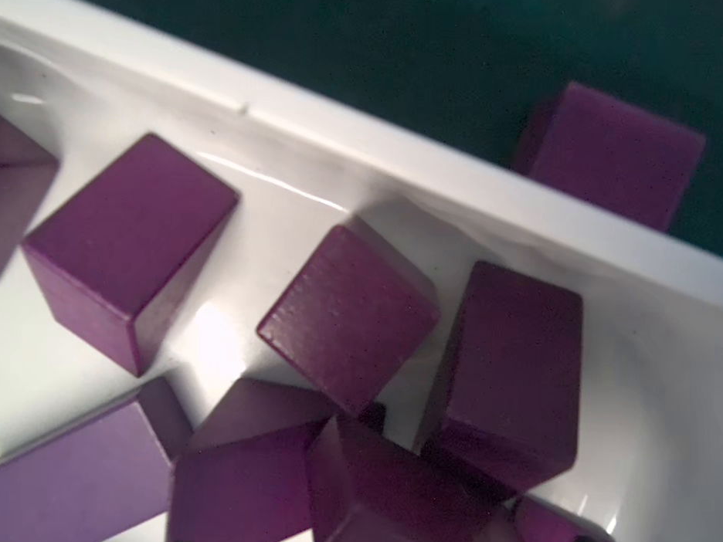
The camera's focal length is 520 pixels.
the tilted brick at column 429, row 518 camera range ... 104 mm
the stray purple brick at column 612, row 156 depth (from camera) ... 104 mm
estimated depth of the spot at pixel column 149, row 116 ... 135 mm
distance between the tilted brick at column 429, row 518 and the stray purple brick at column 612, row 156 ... 77 mm
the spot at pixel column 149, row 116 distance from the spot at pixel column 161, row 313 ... 47 mm
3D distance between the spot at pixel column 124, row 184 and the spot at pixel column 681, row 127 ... 122 mm
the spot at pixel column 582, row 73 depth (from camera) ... 128 mm
